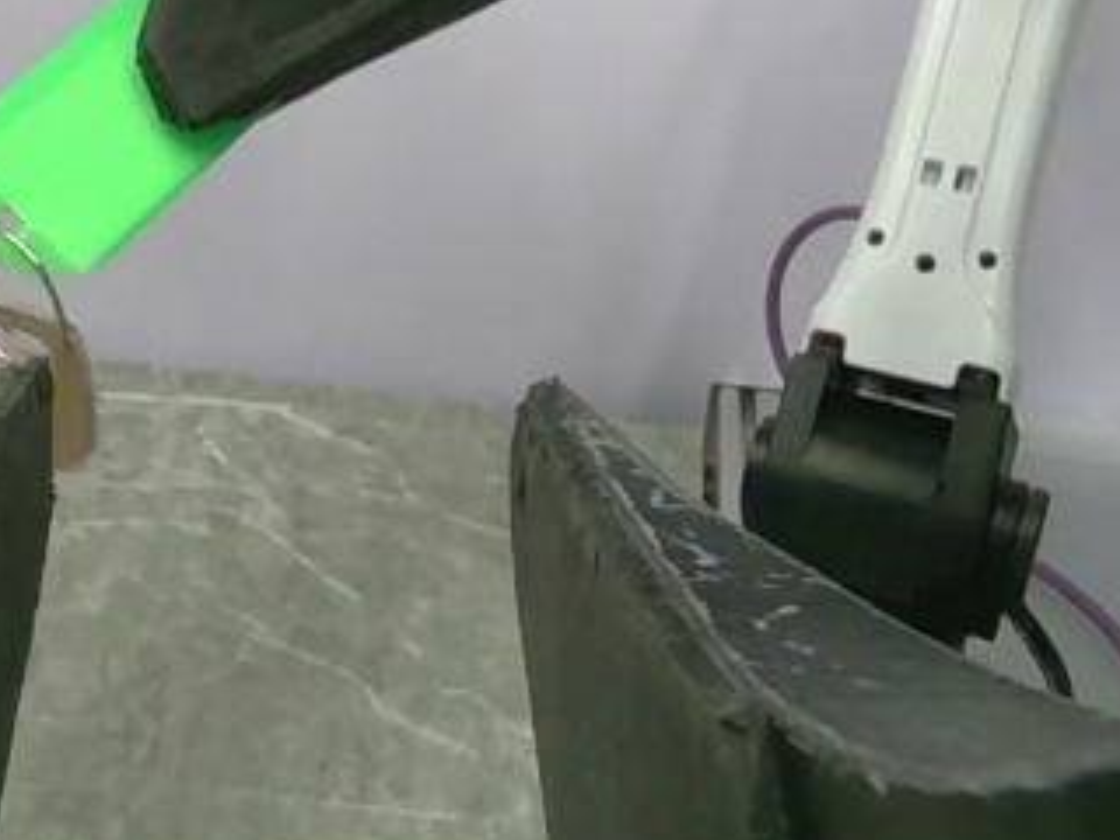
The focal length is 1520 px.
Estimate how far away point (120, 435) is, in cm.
75.4
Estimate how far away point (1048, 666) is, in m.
0.56
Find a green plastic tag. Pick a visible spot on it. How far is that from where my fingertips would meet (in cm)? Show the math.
Where the fingertips would meet: pixel (276, 404), depth ≈ 14.9 cm
Green plastic tag: pixel (68, 155), depth ≈ 17.0 cm
Forward = object depth - fingertip depth = 17.0 - 14.9 = 2.1 cm
Right of the fingertips ≈ -2.4 cm
Down from the fingertips ≈ -2.5 cm
Total distance = sqrt(forward^2 + right^2 + down^2) = sqrt(2.1^2 + (-2.4)^2 + (-2.5)^2) = 4.1 cm
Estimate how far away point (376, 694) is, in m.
0.56
